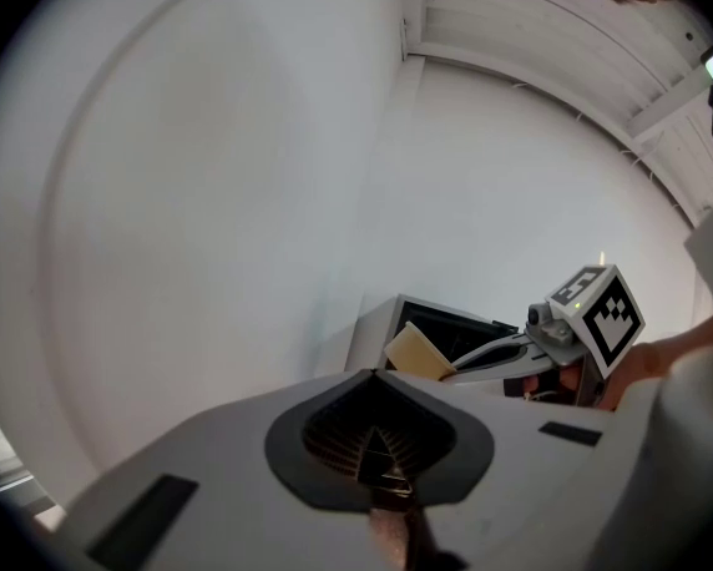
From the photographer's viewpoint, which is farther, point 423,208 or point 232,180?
point 423,208

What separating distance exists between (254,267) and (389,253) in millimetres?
661

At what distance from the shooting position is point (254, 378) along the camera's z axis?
18.45 inches

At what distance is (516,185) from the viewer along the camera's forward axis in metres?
0.76

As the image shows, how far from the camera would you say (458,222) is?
84.3 cm

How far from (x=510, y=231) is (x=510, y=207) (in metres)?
0.14

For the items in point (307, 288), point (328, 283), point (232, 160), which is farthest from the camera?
point (328, 283)

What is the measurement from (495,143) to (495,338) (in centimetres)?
110.6

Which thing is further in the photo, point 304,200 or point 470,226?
point 470,226

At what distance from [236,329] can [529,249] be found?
126.7cm

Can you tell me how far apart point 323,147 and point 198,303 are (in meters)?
0.52

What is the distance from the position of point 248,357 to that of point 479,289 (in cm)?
98.0

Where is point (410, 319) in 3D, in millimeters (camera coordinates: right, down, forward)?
(165, 106, 555)

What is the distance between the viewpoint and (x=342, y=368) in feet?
2.97

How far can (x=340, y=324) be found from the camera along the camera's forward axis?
904mm

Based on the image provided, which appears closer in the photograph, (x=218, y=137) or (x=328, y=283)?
(x=218, y=137)

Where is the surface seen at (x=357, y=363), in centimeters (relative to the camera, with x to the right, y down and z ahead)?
(0.0, 41.3, 95.6)

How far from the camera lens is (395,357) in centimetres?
20.9

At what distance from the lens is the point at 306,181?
47.1cm

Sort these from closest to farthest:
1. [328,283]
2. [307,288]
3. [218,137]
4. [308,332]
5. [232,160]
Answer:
1. [218,137]
2. [232,160]
3. [307,288]
4. [308,332]
5. [328,283]

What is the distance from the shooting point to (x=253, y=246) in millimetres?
373

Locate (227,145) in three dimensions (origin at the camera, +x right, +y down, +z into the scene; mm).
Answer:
(-216, -227, 233)

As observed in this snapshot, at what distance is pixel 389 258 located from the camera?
35.98 inches
